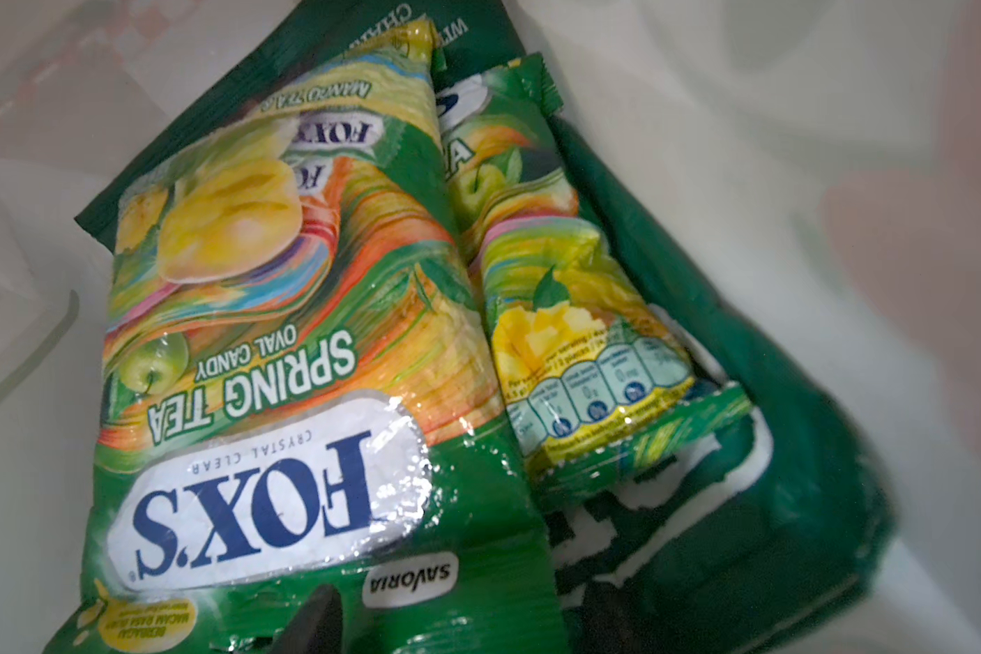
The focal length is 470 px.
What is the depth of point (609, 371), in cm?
11.1
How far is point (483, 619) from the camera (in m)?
0.096
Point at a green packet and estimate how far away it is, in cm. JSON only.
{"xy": [608, 399], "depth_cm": 10.9}
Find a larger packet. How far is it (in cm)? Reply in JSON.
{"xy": [306, 454], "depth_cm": 12.0}
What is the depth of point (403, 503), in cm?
11.0
